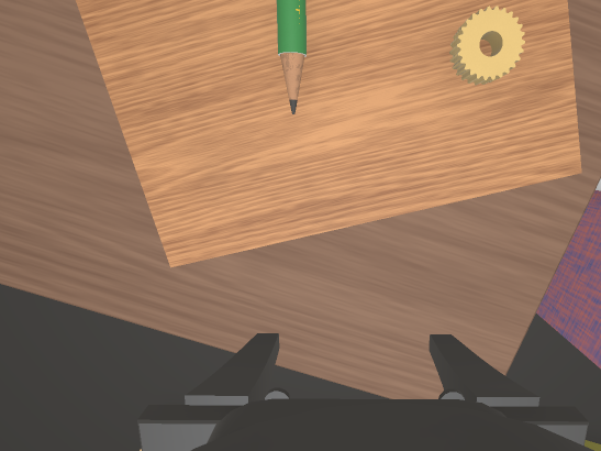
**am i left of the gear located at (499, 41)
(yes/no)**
Yes

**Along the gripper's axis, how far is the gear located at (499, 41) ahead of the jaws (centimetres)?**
15.0 centimetres

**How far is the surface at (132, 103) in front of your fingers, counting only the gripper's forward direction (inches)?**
6.7 inches

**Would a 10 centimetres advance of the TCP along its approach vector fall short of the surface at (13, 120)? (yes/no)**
Yes

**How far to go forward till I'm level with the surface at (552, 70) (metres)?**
0.164 metres

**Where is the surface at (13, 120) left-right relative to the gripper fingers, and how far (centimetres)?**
22.0 centimetres left

